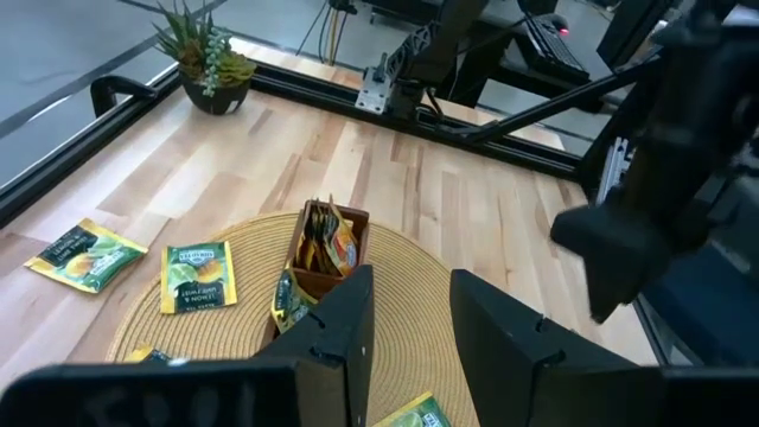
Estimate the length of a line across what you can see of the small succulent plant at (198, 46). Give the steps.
True span ≈ 7.7 cm
Edge pixels: (179, 65), (219, 27)
Apparent span = √((219 - 179)² + (65 - 27)²) = 55 px
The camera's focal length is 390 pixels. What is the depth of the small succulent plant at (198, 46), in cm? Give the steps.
Depth = focal length · true span / apparent span = 390 · 7.7 / 55 = 54.6 cm
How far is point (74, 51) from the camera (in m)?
2.103
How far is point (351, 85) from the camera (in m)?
0.755
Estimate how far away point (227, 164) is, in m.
0.515
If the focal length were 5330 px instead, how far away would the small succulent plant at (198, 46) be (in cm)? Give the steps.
Depth = focal length · true span / apparent span = 5330 · 7.7 / 55 = 746.2 cm
